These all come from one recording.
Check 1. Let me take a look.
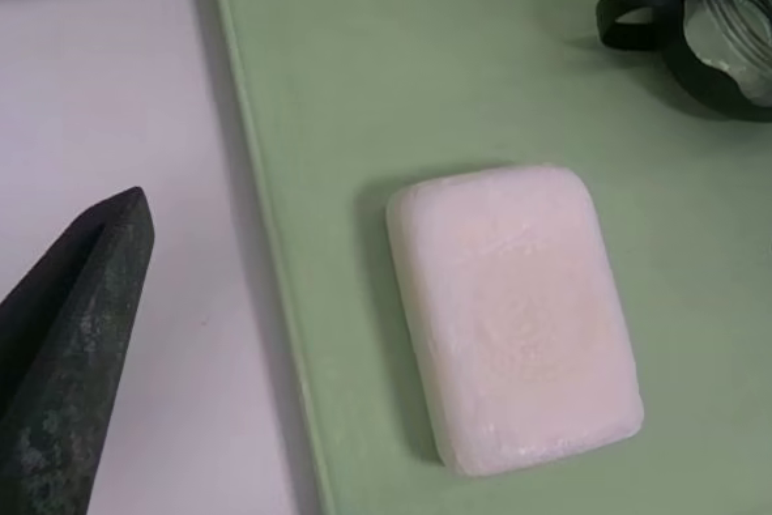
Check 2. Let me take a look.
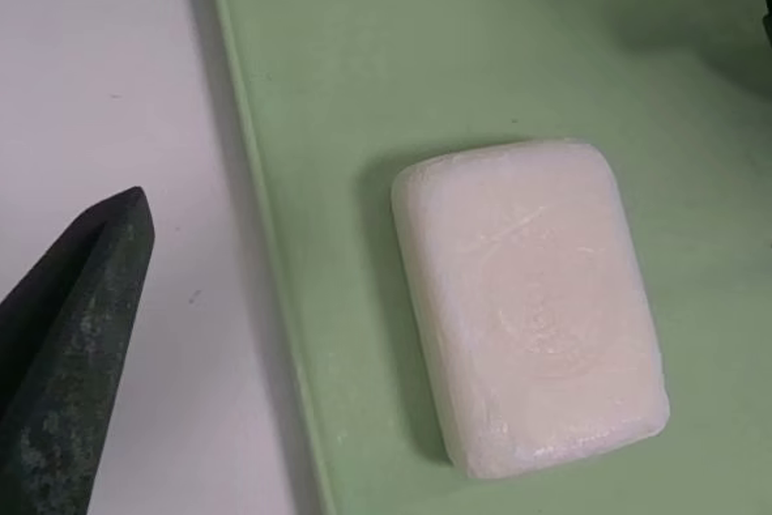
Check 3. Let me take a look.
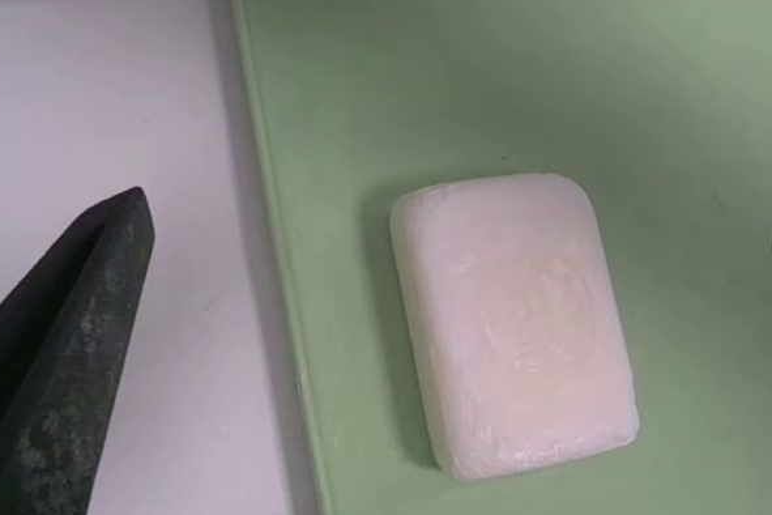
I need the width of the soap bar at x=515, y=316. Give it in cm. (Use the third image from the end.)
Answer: 6.2 cm
